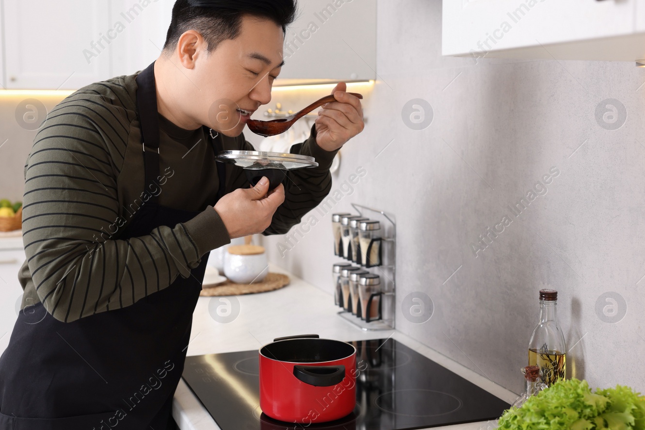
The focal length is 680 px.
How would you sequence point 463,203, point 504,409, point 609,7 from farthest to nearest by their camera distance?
point 463,203 > point 504,409 > point 609,7

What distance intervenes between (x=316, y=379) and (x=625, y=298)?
1.62 feet

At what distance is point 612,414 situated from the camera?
2.55 ft

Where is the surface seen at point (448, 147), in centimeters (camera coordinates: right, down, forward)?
(28, -15, 152)

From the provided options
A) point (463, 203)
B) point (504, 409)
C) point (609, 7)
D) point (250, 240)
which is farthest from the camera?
point (250, 240)

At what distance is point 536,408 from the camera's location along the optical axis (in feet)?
2.57

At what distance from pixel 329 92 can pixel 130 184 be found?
104 cm

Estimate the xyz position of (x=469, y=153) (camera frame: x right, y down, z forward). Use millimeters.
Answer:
(310, -130, 1435)

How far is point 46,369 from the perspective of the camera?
1.18 meters

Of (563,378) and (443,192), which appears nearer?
(563,378)

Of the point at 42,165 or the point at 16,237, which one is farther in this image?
the point at 16,237

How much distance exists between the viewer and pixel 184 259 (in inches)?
42.5

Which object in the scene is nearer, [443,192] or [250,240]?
[443,192]

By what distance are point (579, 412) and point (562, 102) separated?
1.89 feet

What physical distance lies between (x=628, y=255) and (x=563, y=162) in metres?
0.21

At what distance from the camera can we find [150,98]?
1224 millimetres

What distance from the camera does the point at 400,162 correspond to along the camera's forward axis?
5.77 ft

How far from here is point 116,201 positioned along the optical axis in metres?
1.11

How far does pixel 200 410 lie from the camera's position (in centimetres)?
123

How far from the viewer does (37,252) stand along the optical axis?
1.01 metres

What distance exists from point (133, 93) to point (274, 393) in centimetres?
59

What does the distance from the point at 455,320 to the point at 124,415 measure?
726 millimetres

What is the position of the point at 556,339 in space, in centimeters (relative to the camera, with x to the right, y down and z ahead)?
(39, 21, 115)
